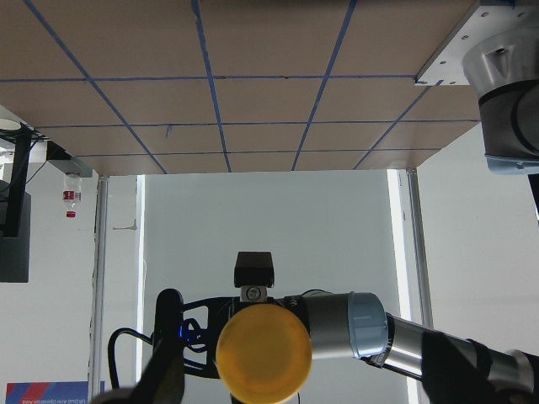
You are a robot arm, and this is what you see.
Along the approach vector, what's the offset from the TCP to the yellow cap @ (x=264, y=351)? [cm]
1.0 cm
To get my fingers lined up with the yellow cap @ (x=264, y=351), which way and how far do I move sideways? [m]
0.015 m to the left
